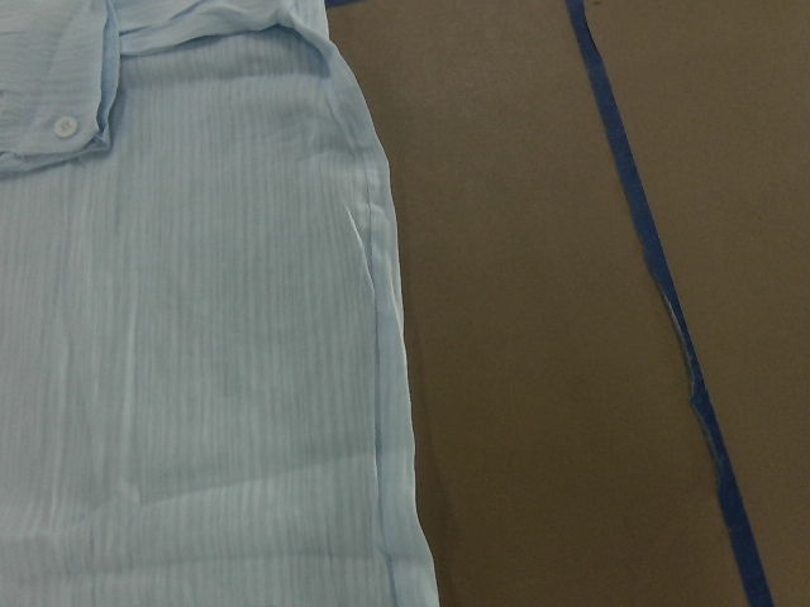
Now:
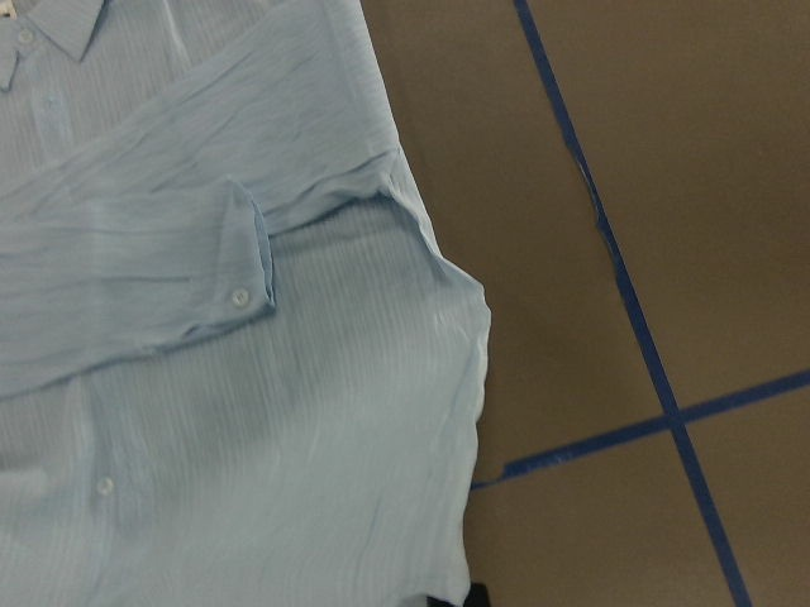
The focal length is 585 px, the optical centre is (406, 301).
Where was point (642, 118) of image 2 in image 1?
[766, 244]
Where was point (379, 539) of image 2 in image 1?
out of view
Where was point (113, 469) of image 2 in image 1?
out of view
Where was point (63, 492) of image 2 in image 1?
out of view
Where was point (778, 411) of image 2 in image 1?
out of view
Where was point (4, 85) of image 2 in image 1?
out of view
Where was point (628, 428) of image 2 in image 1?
out of view
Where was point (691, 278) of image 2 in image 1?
out of view
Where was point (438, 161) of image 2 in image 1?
[453, 271]
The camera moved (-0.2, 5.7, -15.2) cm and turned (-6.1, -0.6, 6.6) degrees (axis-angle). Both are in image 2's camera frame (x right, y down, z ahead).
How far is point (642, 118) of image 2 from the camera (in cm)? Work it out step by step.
Same point in image 1: (766, 244)
Lens distortion: small
Corrected for the turn = (766, 244) rotated by (6.1, 0.6, -6.6) degrees = (769, 137)
Parallax in x = 769 - 642 = 127 px
Pixels from centre = 769 - 406 = 363 px
Depth = (focal length * move right - pixels from centre * move ahead) / parallax = (585 * (-0.2) - 363 * (-15.2)) / 127 = (-117 - (-5517.6)) / 127 = 5400.6 / 127 = 42.5 cm
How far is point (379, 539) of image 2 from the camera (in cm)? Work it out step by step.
Same point in image 1: out of view, so can't triangulate
Depth: about 38.3 cm
